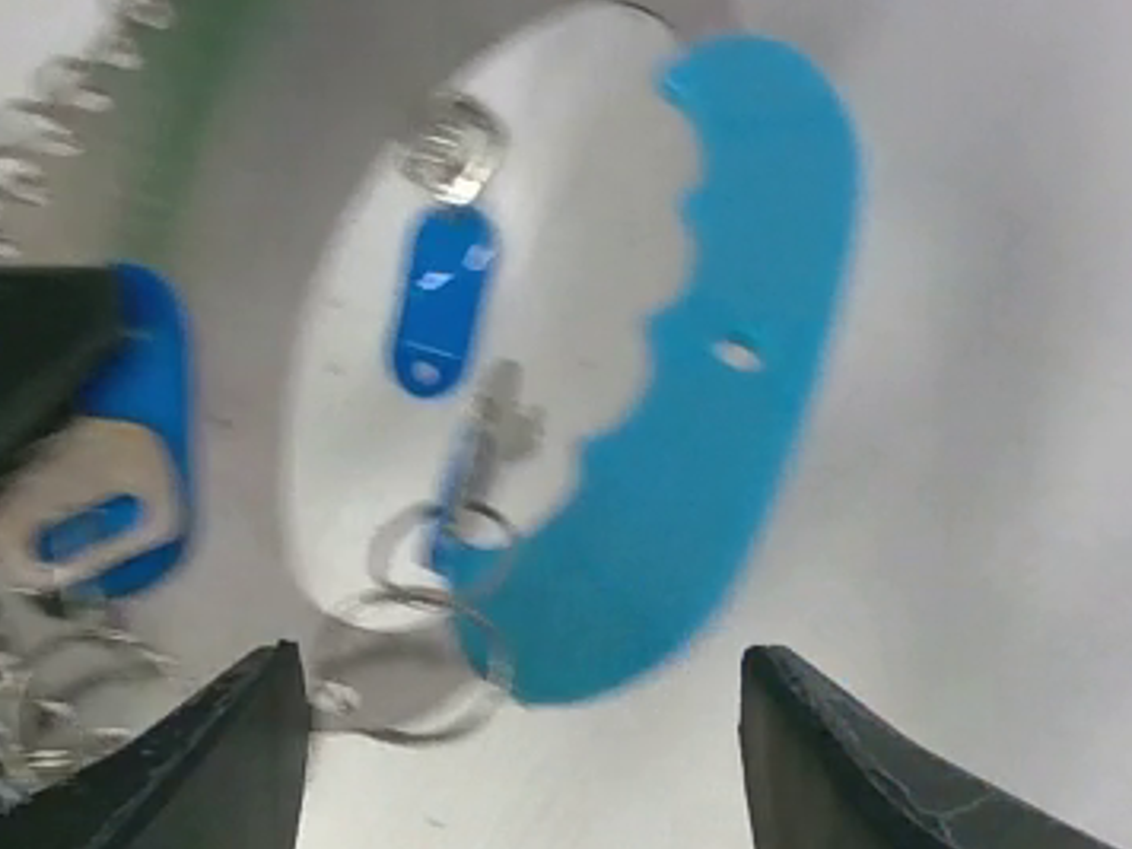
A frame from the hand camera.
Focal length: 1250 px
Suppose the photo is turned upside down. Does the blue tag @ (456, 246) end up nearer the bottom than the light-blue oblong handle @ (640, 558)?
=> yes
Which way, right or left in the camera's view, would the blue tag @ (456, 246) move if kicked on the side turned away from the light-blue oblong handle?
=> right
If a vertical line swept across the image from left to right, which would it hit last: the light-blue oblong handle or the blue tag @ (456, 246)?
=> the light-blue oblong handle
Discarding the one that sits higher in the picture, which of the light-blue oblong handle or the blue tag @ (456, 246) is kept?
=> the light-blue oblong handle
